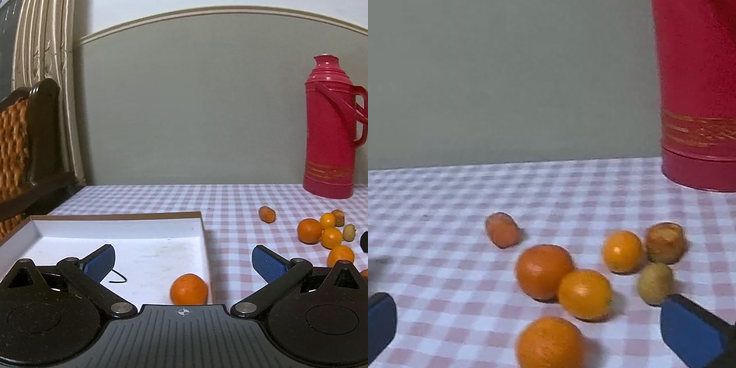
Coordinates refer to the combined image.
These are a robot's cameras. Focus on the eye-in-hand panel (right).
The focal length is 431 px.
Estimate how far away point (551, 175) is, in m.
0.536
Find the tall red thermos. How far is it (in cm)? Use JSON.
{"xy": [717, 36], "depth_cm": 36.5}
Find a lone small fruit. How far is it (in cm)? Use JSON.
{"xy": [504, 229], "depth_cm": 37.8}
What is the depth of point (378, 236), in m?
0.439
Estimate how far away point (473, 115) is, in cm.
63.0
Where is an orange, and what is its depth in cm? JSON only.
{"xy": [551, 350], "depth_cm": 21.4}
